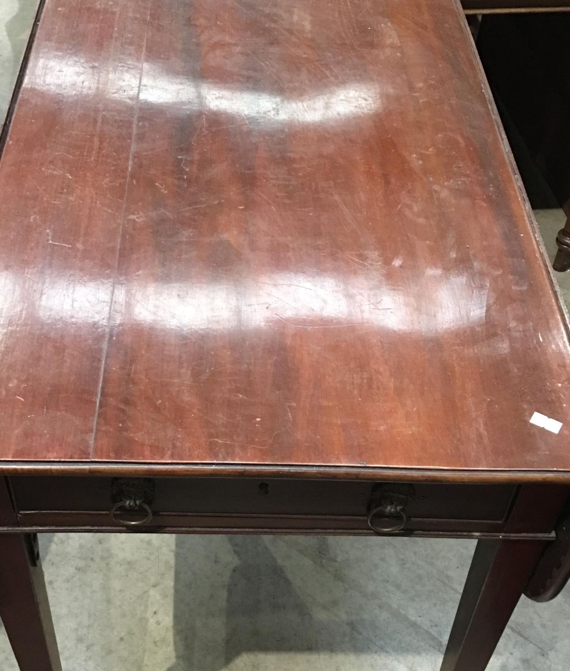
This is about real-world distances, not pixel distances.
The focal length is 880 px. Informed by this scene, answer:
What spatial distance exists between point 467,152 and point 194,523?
0.62 metres

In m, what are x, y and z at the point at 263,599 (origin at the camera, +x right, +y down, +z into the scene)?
(-0.04, 0.49, 1.64)

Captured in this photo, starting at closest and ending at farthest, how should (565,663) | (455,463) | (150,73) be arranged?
(455,463) → (150,73) → (565,663)

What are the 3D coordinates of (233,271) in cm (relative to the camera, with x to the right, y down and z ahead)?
(-6, -7, 103)

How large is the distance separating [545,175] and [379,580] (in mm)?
1390

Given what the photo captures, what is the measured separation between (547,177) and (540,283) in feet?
5.27

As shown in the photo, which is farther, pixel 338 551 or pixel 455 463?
pixel 338 551

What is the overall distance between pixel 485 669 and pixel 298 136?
2.73 ft

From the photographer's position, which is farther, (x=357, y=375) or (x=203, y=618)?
(x=203, y=618)

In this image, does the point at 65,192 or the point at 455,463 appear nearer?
the point at 455,463

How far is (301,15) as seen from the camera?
1437 millimetres

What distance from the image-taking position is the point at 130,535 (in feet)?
5.68

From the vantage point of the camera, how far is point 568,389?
3.09 ft

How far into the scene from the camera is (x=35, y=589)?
105cm

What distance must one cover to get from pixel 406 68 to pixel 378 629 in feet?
3.20

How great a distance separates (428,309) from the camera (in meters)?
1.01

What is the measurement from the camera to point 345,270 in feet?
3.44

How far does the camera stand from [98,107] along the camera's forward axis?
48.3 inches

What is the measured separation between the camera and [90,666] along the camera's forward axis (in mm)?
1523

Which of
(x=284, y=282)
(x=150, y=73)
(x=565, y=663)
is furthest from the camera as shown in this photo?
(x=565, y=663)

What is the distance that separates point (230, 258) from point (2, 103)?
195 cm

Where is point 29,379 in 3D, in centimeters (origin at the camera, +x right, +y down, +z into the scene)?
(-26, 5, 90)

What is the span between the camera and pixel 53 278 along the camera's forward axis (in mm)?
1003
